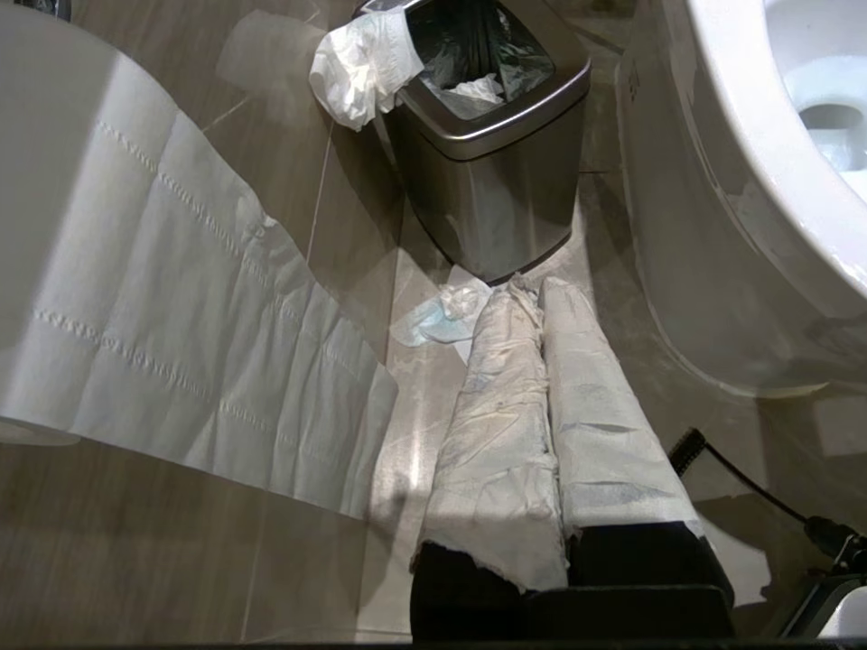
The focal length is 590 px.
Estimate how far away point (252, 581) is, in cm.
43.2
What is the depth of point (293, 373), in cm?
27.2
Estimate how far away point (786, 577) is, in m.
0.641
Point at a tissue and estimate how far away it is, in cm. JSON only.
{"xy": [367, 64], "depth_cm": 54.7}
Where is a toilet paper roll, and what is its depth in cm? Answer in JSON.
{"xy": [122, 319], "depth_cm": 16.2}
